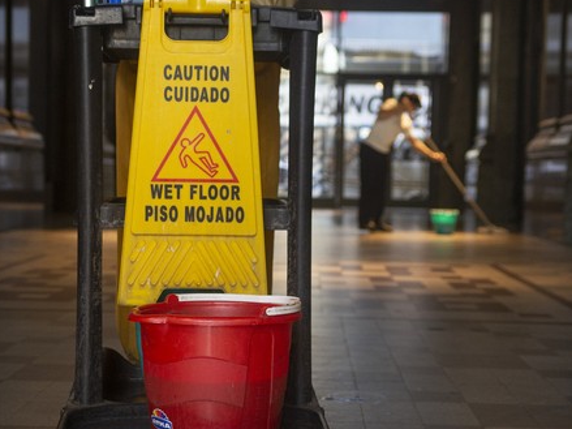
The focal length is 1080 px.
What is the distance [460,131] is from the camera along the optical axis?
21.6 metres

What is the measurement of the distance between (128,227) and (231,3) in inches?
26.7

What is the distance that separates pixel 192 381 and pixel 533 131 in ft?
49.4

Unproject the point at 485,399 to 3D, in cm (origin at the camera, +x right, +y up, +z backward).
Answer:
(83, -77, -452)

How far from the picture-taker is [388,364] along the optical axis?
5.25 m

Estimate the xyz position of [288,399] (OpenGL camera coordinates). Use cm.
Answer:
(1, -56, -327)

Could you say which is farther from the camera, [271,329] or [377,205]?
[377,205]

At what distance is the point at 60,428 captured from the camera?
2.95m

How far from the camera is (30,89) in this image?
52.6 ft

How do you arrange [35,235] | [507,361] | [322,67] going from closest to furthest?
[507,361] < [35,235] < [322,67]

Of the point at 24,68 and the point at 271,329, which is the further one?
the point at 24,68

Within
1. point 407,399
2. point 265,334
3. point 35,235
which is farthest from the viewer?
point 35,235

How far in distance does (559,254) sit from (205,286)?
8.90 metres

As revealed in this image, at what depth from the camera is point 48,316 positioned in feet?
21.4

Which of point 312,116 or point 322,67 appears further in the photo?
point 322,67

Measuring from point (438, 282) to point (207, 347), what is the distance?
244 inches

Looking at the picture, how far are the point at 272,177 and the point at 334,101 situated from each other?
724 inches

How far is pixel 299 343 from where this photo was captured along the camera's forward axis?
3.21 metres

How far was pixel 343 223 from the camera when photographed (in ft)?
53.5

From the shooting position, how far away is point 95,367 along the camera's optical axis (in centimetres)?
316

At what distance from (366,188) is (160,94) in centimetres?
1157

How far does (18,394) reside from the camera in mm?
4407

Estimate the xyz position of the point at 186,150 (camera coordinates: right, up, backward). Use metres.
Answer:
(-0.28, 0.18, -3.01)
